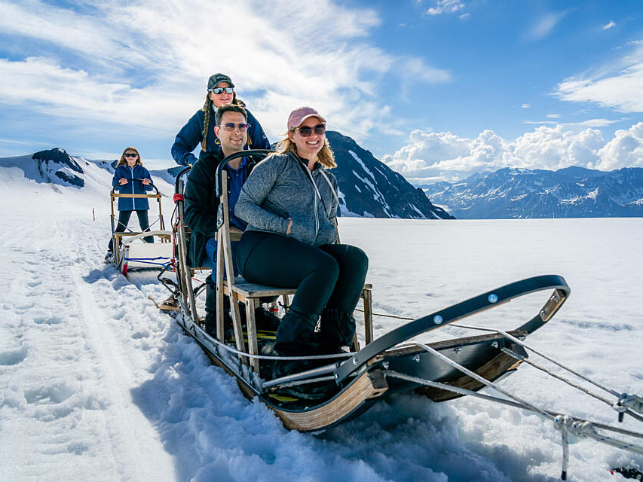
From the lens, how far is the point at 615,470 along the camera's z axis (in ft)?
6.69

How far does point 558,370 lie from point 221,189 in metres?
2.86

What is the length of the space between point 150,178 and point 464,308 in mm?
9277

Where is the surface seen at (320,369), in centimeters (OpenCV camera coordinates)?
(0, 66, 221)

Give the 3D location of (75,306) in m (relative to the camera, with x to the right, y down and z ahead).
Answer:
(-2.87, 0.77, 5.09)

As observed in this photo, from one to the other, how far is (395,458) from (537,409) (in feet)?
2.83

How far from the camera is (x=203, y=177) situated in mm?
3563

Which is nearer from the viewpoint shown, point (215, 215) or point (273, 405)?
point (273, 405)

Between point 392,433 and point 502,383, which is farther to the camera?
point 502,383

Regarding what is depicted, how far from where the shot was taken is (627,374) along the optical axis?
124 inches

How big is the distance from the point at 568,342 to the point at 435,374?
7.67 feet

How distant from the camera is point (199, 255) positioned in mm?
3770

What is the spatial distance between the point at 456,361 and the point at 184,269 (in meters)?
2.68

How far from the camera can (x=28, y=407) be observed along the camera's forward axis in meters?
2.63

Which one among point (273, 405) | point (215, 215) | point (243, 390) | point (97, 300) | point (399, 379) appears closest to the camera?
point (399, 379)

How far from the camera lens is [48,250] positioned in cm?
1055

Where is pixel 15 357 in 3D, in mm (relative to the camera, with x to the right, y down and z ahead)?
(-2385, 906, 3403)

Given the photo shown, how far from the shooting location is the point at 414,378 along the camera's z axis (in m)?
1.93

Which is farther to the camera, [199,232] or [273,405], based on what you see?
[199,232]

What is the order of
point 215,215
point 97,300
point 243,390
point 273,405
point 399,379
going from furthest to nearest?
point 97,300 > point 215,215 > point 243,390 > point 273,405 > point 399,379

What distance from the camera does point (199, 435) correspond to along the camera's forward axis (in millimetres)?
2372

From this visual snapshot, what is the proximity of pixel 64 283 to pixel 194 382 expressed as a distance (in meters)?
4.38

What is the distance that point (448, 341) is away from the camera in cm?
211
